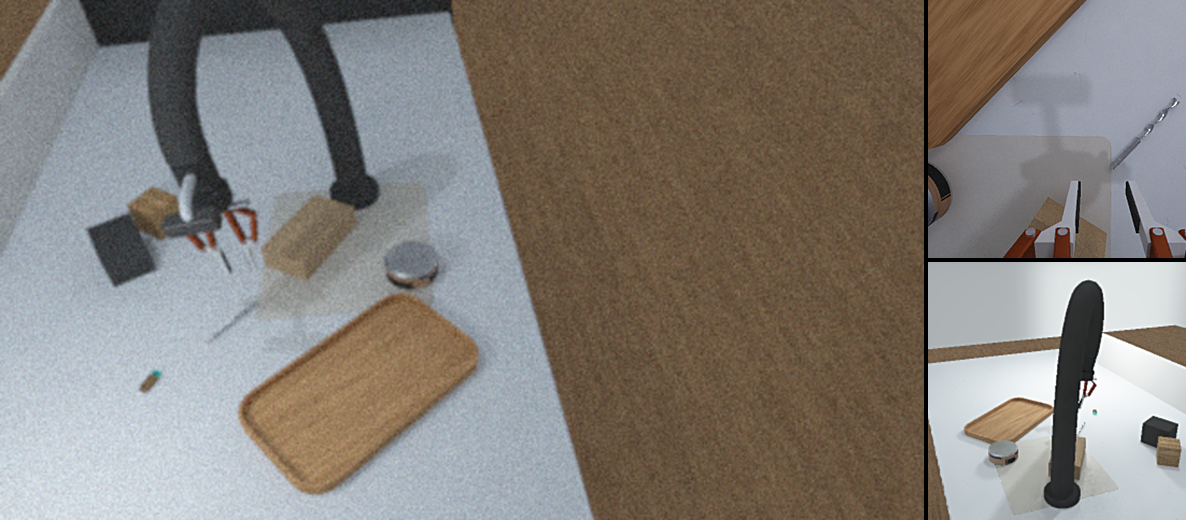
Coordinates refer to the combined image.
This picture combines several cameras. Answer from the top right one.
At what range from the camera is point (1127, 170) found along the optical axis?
231mm

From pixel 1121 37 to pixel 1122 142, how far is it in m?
0.107

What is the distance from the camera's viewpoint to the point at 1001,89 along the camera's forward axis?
258 mm

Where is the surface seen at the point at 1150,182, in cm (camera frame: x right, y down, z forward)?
(10.4, 6.0, 22.6)

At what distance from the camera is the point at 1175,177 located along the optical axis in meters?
0.217

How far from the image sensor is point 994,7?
0.240m

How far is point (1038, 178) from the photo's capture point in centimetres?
26.3

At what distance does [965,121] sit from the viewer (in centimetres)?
26.9

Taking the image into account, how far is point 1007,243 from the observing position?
0.293 meters

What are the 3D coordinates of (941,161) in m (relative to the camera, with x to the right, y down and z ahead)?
(-0.142, 0.042, 0.298)

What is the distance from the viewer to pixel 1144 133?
0.697ft
